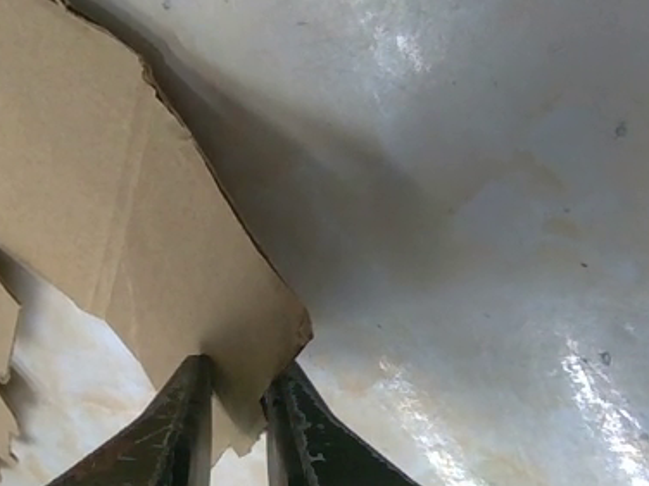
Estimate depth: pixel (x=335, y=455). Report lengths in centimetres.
9.2 centimeters

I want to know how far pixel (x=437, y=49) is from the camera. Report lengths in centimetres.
10.2 centimeters

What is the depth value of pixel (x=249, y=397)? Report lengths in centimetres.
14.4 centimeters

